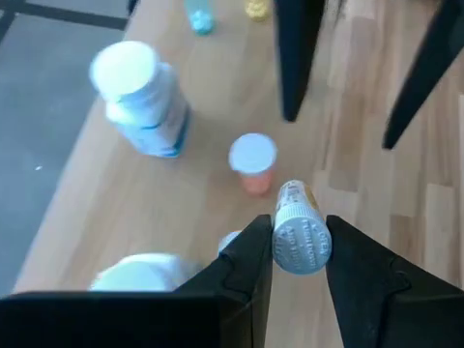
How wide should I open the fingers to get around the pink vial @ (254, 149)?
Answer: 2.7 cm.
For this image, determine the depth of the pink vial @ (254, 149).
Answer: 19.3 cm.
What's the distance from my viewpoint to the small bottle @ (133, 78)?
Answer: 18.4 cm.
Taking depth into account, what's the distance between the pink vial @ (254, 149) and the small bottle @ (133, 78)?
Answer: 8.2 cm.
